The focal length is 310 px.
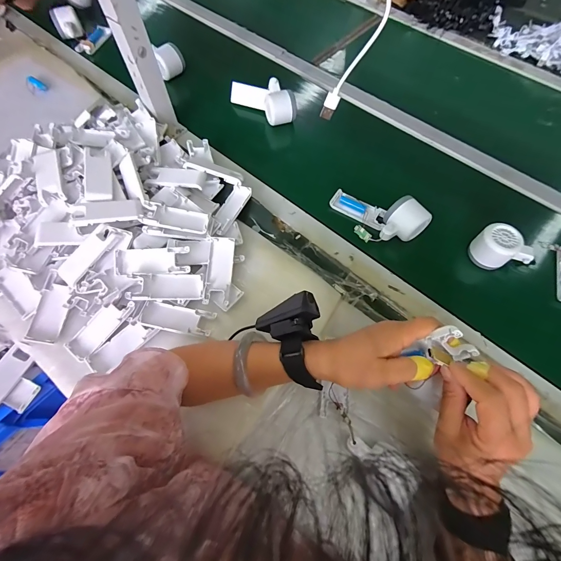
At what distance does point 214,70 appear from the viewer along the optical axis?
721 millimetres

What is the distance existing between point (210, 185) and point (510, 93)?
67.6 cm

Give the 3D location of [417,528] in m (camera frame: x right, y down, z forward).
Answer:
(0.142, 0.256, 0.322)

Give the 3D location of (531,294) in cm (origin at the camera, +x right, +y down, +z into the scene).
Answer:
(41.8, 2.3, 51.7)

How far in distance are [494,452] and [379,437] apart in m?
0.15

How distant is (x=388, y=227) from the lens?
49.6 cm

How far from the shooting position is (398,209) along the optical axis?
497mm

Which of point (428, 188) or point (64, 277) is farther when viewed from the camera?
point (428, 188)

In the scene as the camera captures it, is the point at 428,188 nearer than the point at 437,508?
No

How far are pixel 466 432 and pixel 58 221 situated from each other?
597 millimetres

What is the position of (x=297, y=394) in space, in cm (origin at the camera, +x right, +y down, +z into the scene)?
(2.3, 15.2, 41.6)

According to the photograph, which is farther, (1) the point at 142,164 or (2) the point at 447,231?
(2) the point at 447,231

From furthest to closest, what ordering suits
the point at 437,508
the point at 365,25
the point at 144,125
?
the point at 365,25
the point at 144,125
the point at 437,508

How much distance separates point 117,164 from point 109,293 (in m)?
0.23

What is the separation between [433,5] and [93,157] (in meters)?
0.93

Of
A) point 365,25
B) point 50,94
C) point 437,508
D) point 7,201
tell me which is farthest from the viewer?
point 365,25

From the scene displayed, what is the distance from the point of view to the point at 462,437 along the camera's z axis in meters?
0.28

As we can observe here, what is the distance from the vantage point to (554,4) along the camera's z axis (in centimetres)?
84.4

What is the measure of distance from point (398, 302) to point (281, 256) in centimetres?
19.6

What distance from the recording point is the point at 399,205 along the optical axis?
0.50m

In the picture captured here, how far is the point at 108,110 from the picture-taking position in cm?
58.9

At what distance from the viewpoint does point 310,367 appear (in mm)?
309

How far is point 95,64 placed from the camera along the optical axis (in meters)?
0.77
